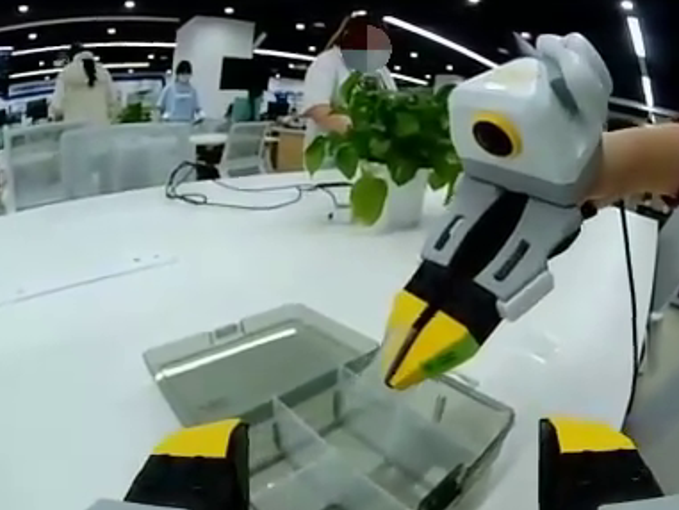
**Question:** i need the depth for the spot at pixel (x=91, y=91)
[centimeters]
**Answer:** roughly 174.6 centimeters

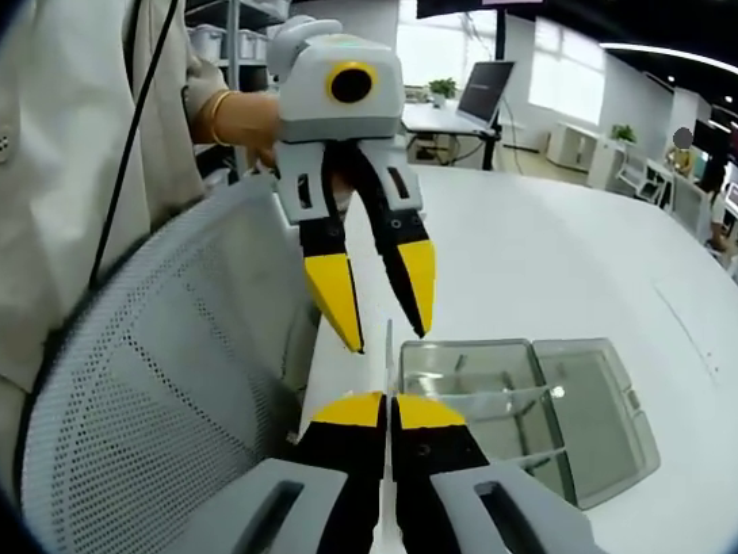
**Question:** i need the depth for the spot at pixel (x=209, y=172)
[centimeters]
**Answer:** roughly 192.8 centimeters

